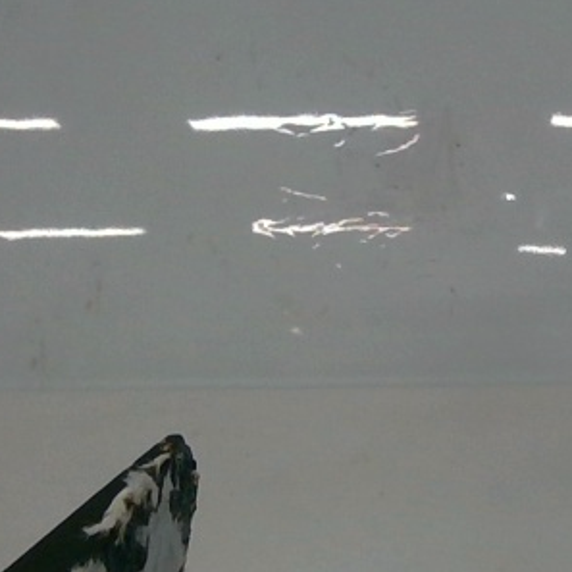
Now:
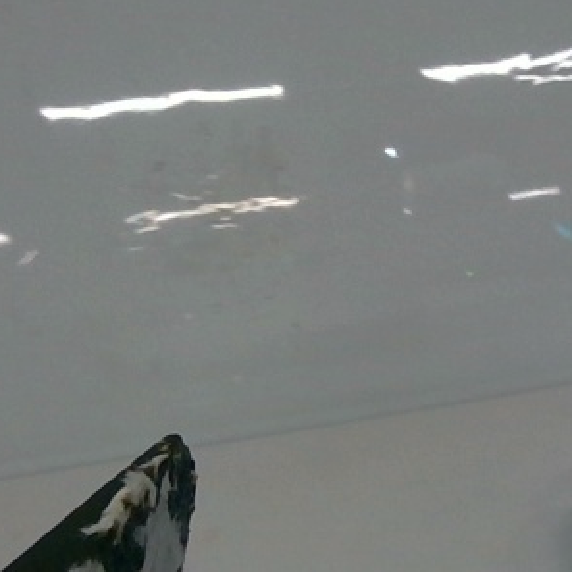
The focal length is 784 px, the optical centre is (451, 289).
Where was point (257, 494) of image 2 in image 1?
[408, 433]
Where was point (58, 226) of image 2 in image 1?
[265, 176]
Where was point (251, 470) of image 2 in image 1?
[403, 414]
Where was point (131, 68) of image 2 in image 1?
[346, 45]
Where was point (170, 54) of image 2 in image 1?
[381, 36]
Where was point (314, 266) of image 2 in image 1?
[480, 239]
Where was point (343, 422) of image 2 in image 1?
[489, 386]
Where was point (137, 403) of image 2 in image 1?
[307, 343]
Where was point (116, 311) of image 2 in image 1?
[302, 257]
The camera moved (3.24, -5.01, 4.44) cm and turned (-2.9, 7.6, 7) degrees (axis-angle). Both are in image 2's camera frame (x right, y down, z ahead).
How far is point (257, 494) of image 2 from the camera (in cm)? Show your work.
Same point in image 1: (408, 433)
Lens distortion: small
With the camera's turn undone = (408, 433) rotated by (2.9, -7.6, -7) degrees = (319, 405)
Shift in y = 405 - 494 = -89 px
Pixels from centre = 405 - 289 = 116 px
Depth = (focal length * move down - pixels from centre * move ahead) / shift = (784 * (-5.01) - 116 * 4.44) / (-89) = (-3927.84 - 515.04) / (-89) = -4442.88 / (-89) = 49.9 cm
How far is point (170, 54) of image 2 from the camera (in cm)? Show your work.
Same point in image 1: (381, 36)
Lens distortion: small
With the camera's turn undone = (381, 36) rotated by (2.9, -7.6, -7) degrees = (238, 2)
Shift in x = 238 - 170 = 68 px
Pixels from centre = 238 - 451 = -213 px
Depth = (focal length * move right - pixels from centre * move ahead) / shift = (784 * 3.24 - (-213) * 4.44) / 68 = (2540.16 - (-945.72)) / 68 = 3485.88 / 68 = 51.3 cm
